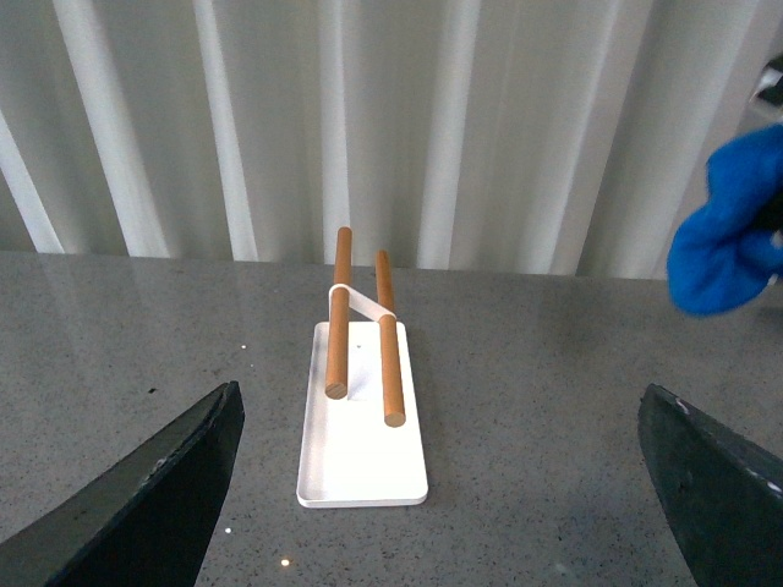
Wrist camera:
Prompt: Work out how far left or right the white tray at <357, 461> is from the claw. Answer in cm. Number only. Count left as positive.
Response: +3.8

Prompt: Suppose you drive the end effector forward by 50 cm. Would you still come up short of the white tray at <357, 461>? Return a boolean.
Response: false

